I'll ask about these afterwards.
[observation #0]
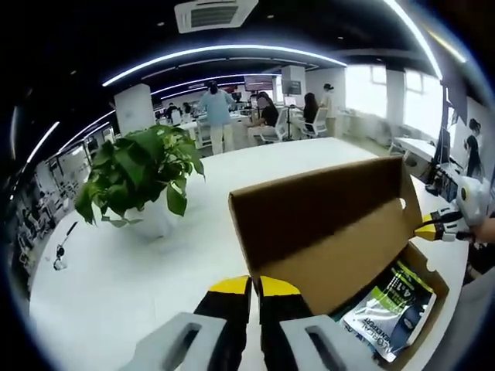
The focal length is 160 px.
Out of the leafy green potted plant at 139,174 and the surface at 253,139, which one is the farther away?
surface at 253,139
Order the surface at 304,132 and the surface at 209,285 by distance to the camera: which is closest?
surface at 209,285
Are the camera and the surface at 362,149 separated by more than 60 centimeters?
Yes.
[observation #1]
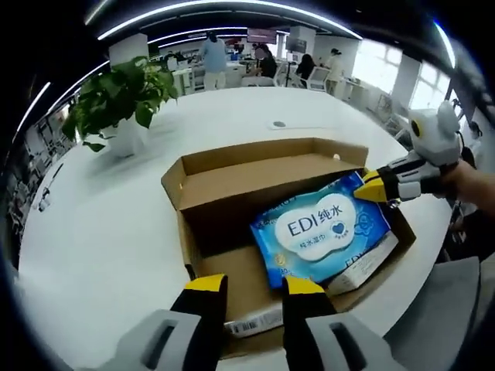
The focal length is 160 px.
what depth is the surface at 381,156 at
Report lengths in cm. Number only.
43.2
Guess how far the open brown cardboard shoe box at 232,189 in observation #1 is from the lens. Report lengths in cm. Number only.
19.5
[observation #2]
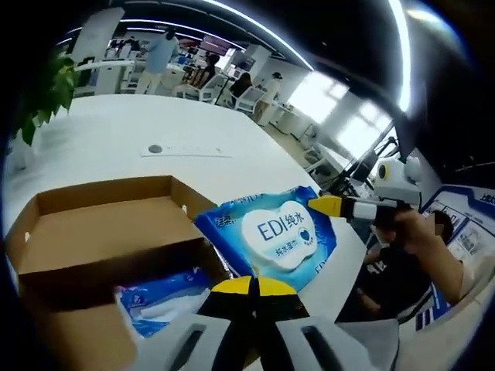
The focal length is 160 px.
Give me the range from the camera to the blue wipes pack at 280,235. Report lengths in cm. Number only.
16.2
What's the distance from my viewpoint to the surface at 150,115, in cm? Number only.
46.8
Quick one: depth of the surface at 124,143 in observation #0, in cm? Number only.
22.3
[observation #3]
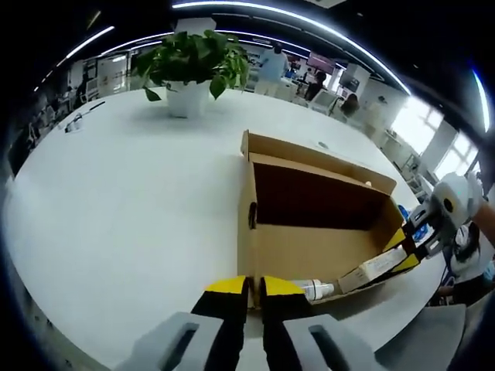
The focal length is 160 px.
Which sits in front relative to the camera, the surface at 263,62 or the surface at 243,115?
surface at 243,115
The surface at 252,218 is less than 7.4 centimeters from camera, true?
No.
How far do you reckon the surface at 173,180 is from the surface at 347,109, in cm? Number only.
327.6
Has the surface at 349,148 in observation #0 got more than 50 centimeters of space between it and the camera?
Yes.
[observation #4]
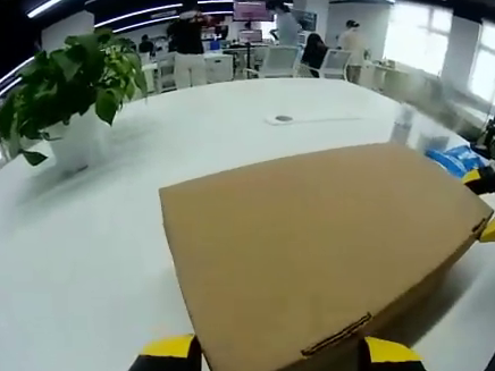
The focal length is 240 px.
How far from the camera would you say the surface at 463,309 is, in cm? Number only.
15.2
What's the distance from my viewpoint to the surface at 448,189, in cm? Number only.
17.6
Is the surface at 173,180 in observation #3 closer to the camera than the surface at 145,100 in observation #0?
Yes.
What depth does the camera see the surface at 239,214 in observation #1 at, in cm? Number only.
20.2
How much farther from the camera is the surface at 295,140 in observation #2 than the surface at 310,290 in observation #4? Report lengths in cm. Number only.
416.3
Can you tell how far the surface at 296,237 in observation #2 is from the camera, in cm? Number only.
17.4
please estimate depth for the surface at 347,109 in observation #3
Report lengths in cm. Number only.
234.4
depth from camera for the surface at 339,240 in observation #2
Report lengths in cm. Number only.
52.2
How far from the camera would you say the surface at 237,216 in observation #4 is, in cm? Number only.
14.7
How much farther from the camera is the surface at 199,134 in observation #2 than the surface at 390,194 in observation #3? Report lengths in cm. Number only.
27.9
